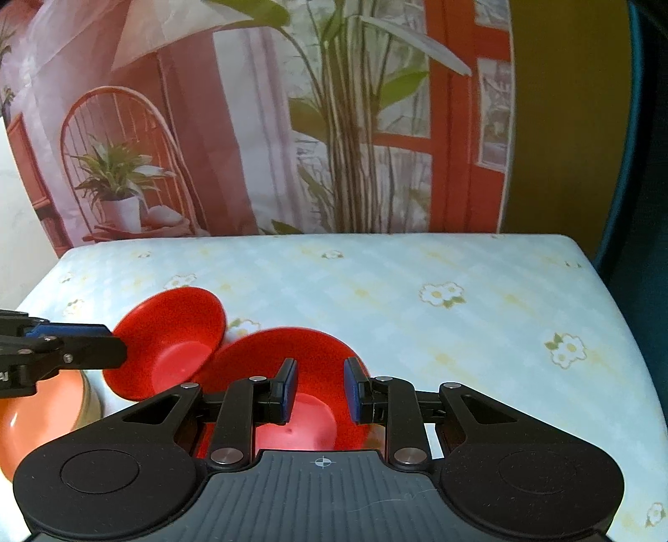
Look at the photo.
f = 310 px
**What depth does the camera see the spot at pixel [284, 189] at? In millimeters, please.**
467 mm

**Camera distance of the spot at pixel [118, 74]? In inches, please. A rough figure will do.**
14 in

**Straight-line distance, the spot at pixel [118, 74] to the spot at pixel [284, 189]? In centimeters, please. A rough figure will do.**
39 cm

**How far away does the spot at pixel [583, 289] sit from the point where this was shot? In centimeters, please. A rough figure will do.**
26 cm

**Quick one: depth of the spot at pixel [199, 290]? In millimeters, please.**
268 mm

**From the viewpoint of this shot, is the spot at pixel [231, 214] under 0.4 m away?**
no

